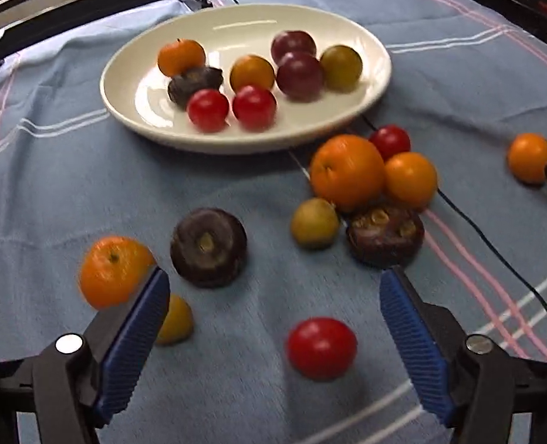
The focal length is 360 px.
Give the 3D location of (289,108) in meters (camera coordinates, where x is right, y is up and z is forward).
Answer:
(0.013, 0.089, 0.275)

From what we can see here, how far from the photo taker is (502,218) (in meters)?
0.204

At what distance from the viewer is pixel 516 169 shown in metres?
0.217

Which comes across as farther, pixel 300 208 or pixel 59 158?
pixel 59 158

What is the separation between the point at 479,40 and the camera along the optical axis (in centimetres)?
37.1

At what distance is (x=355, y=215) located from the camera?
0.202 metres

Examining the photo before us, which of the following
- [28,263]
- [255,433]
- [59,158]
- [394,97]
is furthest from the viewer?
[394,97]

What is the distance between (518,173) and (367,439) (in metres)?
0.206

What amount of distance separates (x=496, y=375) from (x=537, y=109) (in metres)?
0.336

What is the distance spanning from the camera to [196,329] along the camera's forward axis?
173mm

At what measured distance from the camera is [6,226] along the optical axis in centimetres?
20.1

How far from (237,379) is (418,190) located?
0.464 ft

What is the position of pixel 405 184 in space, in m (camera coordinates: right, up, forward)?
(0.076, 0.020, 0.197)

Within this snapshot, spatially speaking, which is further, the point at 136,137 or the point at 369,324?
the point at 136,137

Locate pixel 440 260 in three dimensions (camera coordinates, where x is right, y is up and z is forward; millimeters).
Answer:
(94, -24, 189)

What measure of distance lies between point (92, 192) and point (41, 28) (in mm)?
339

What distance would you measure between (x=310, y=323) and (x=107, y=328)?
92 mm

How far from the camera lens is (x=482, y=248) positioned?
0.191 m

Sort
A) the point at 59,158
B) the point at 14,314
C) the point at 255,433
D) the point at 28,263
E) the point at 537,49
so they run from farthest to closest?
the point at 537,49 → the point at 59,158 → the point at 28,263 → the point at 14,314 → the point at 255,433

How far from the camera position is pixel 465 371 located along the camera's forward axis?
0.070m

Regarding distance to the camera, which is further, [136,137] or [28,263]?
[136,137]

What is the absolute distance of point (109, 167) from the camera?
0.807ft

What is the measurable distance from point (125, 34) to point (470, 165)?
450 mm
